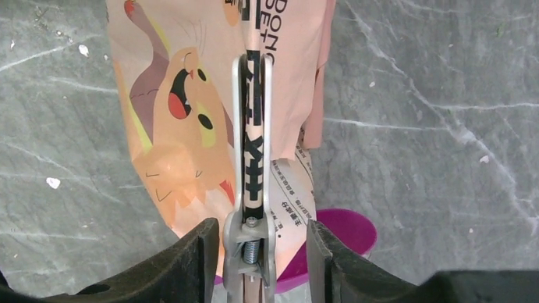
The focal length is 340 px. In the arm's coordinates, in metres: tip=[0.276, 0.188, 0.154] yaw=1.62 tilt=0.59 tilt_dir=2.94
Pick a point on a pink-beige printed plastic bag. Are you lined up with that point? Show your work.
Pink-beige printed plastic bag: pixel (177, 44)
Spot straight below the gripper: (263, 226)
Offset right in the picture ≈ -0.036 m
Offset up in the picture ≈ 0.079 m
Picture right, in the arm's axes = (cos(yaw), sin(yaw)) = (cos(1.62), sin(1.62)) = (-0.049, 0.999)
Picture up, in the arm's axes = (-sin(yaw), cos(yaw)) = (-0.999, -0.049)
Move = offset right × picture right + offset up × picture up = -0.036 × (-0.049, 0.999) + 0.079 × (-0.999, -0.049) = (-0.077, -0.040) m
Goal = tip + move = (0.276, 0.188) + (-0.077, -0.040) = (0.199, 0.148) m
Distance to move = √((-0.077)² + (-0.040)²) = 0.087 m
Lined up (within 0.02 m)? 0.087 ≥ 0.02, so no
